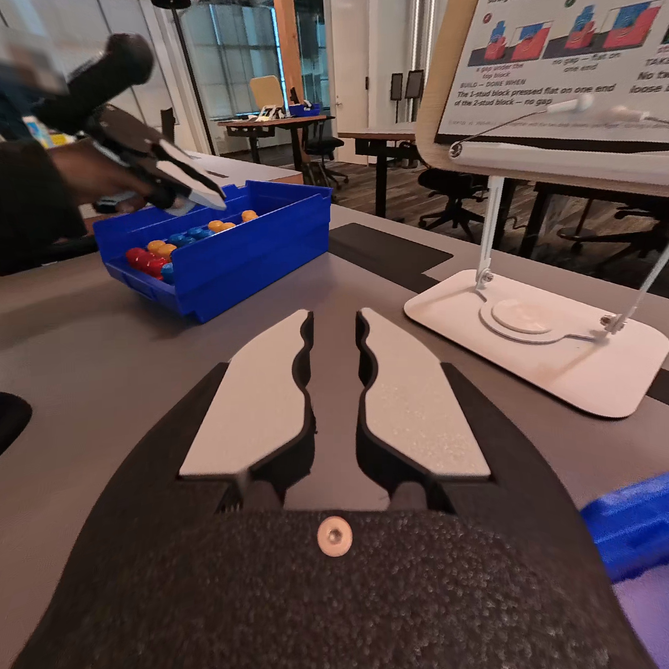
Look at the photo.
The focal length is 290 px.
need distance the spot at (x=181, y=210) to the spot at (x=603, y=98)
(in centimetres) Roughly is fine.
~43 cm
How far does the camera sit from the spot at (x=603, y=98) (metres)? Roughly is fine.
Estimated at 0.20 m.
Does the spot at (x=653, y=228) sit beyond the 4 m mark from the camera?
no
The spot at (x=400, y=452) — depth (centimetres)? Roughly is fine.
Estimated at 7 cm.
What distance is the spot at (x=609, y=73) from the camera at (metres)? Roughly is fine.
Its depth is about 0.20 m.
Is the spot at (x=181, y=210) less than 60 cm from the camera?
yes
